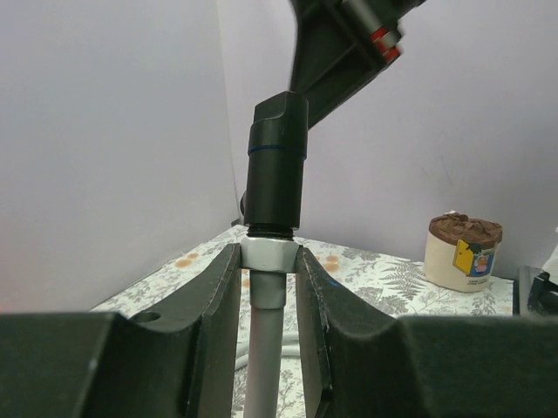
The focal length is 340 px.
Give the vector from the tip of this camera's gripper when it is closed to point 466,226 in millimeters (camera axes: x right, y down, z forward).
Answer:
(361, 9, 480)

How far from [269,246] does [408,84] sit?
693 millimetres

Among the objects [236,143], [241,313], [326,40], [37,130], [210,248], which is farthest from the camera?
[236,143]

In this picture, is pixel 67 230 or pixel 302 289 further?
pixel 67 230

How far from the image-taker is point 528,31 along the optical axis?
57.7 cm

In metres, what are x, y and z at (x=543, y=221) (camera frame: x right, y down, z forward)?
(0.530, 0.018, 0.659)

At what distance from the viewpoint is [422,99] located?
0.70 m

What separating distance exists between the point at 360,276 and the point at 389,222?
176mm

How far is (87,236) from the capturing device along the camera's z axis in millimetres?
689

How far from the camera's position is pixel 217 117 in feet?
3.12

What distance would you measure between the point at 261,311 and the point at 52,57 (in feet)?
2.18

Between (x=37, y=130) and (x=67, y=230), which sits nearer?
(x=37, y=130)

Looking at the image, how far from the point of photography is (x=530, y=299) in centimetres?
45.1

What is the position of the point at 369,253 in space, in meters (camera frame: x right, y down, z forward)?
(0.233, 0.100, 0.819)

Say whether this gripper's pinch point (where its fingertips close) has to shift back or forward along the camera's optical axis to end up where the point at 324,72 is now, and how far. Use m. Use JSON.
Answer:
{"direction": "forward", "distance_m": 0.093}

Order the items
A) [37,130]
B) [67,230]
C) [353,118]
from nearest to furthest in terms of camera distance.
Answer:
1. [37,130]
2. [67,230]
3. [353,118]

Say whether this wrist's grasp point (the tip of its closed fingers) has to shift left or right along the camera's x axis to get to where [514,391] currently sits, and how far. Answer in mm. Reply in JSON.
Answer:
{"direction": "right", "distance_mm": 23}

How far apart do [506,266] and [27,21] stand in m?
1.01

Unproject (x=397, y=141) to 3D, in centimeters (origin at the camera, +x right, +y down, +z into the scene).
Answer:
(27.6, -15.6, 75.3)

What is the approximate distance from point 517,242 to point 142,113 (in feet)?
2.76

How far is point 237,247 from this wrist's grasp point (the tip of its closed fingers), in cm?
1.8

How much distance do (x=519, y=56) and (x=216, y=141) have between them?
701 mm

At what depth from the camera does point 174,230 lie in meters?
0.88

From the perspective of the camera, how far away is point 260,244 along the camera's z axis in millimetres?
133

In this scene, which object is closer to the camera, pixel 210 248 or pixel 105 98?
pixel 105 98

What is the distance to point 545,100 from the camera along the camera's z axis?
23.48 inches

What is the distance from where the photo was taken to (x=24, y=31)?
54.9 cm
